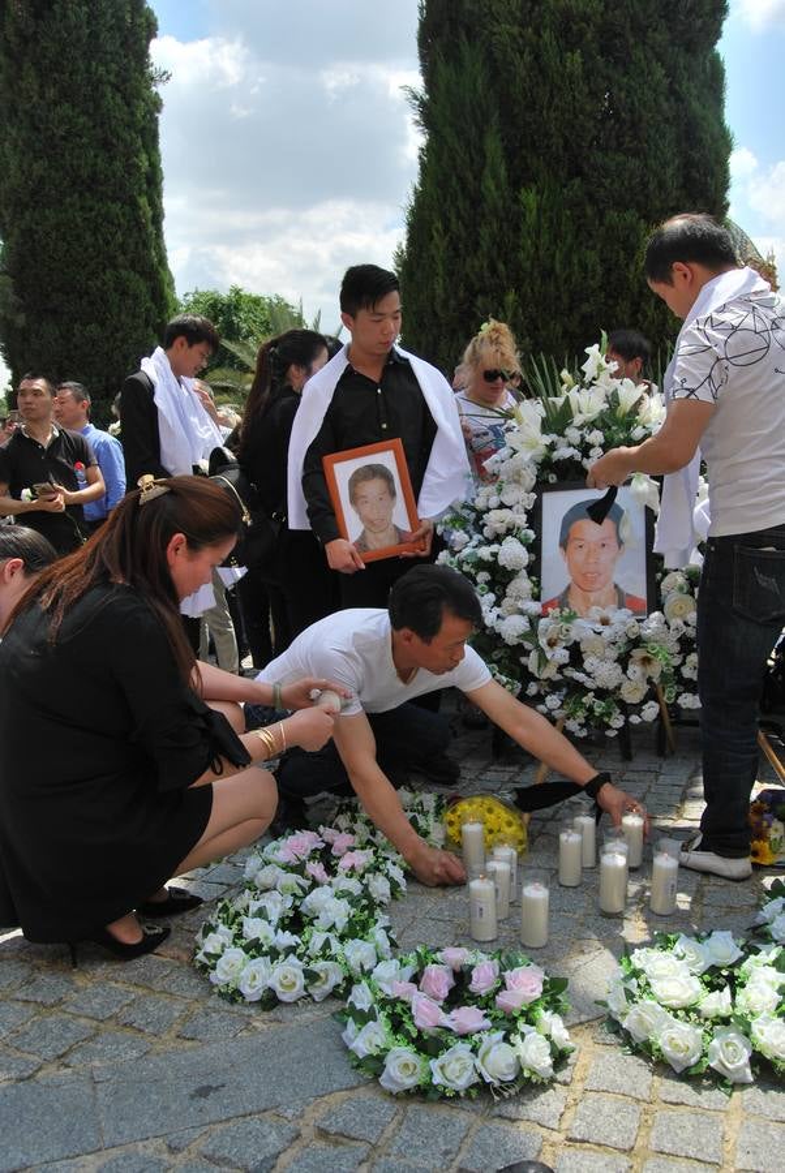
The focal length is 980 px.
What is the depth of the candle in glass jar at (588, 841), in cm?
351.0
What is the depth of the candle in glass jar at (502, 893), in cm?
318.6
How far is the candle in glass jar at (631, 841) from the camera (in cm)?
345.5
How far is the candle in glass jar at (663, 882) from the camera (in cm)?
313.1
